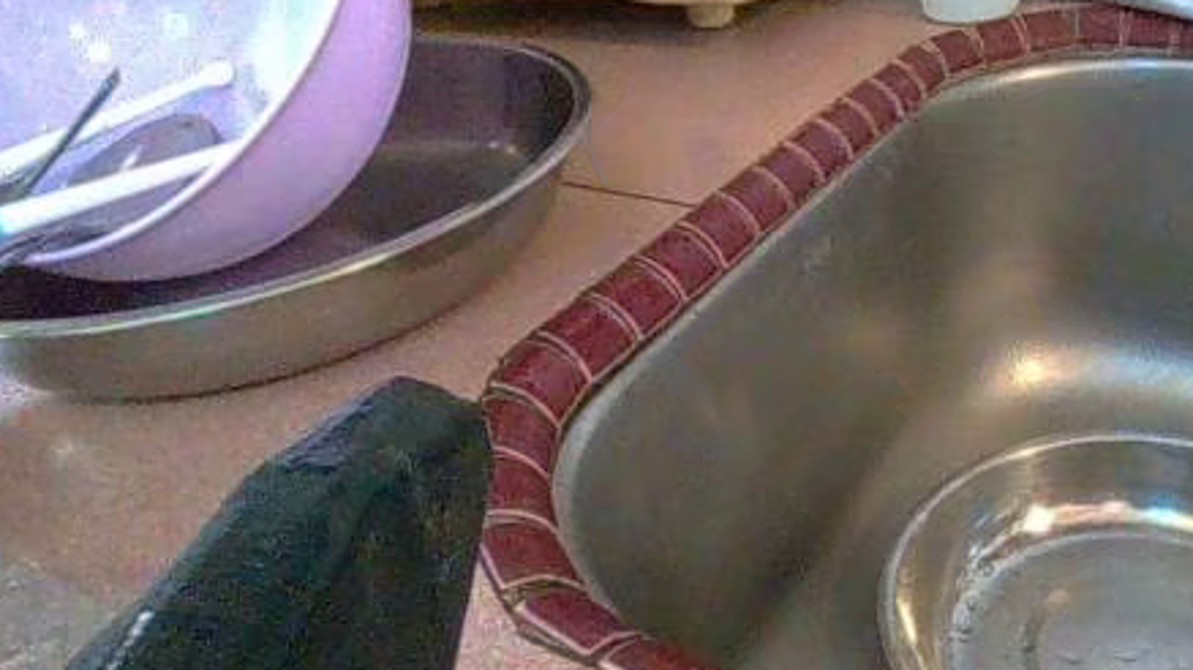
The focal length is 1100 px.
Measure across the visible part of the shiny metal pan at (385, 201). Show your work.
Actual size ≈ 14.6 cm
Edges: (55, 393), (588, 84)
Apparent size = √((588 − 55)² + (393 − 84)²) = 616 px
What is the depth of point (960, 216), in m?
0.399
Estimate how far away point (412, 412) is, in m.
0.086
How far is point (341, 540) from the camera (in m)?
0.069
